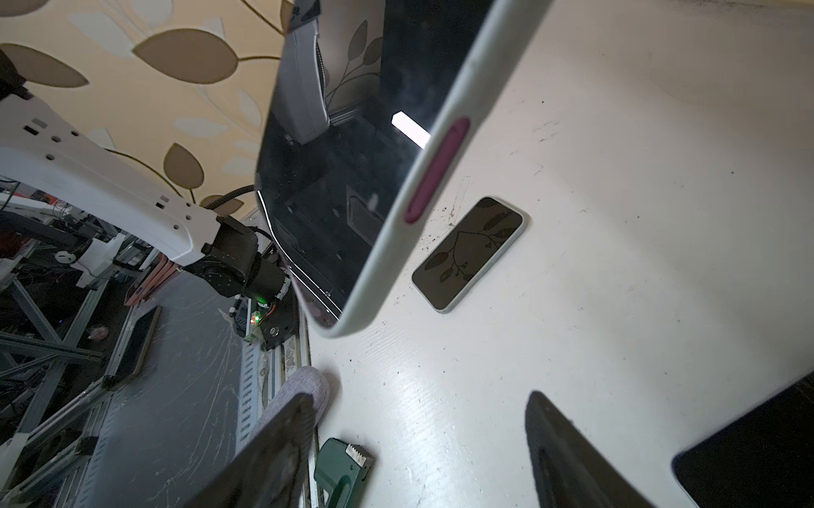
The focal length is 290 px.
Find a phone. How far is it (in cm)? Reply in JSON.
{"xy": [490, 228], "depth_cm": 35.5}
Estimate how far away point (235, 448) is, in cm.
38.2
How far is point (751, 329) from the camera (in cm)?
21.2
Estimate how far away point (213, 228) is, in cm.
38.7
